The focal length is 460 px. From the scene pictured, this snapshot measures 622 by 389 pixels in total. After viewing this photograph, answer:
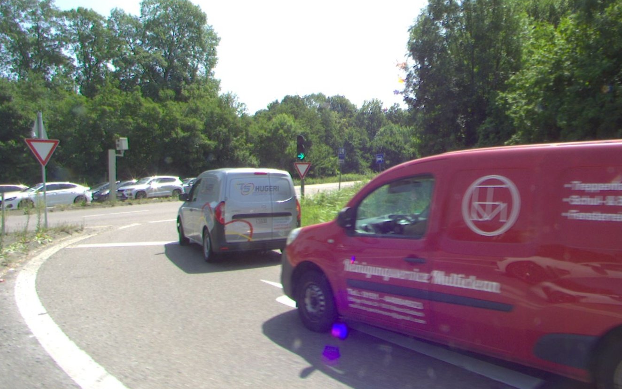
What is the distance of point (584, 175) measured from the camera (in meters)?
2.86

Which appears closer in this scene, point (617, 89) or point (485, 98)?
point (617, 89)

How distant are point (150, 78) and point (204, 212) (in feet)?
194

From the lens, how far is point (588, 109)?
9.56 metres

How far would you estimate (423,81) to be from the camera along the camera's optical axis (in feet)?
57.4

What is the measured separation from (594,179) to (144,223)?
1609 cm

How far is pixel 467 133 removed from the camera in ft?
59.4

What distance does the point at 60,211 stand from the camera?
23.0 meters

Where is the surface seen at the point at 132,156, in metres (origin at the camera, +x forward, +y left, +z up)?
(49.49, 18.03, 3.77)

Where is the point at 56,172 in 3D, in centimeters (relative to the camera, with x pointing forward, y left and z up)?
(4862, 2481, 212)

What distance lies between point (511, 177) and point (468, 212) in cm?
42

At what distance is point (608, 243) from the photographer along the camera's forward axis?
2.66m

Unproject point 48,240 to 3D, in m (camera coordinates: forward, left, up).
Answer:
(12.23, 6.39, -1.08)

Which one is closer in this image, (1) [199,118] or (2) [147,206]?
(2) [147,206]

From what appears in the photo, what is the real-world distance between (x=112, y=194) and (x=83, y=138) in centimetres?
2480

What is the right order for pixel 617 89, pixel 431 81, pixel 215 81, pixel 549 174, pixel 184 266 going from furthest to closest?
pixel 215 81 > pixel 431 81 > pixel 617 89 > pixel 184 266 > pixel 549 174

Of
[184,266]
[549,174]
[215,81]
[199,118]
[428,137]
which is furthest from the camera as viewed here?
[215,81]

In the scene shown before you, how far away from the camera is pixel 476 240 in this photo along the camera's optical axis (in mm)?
3369

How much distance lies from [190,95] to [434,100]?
48.2 m

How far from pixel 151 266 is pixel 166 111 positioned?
43310 mm

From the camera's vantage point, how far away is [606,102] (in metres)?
9.53

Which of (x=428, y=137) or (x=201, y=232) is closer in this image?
(x=201, y=232)

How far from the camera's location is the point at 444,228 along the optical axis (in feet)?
11.7
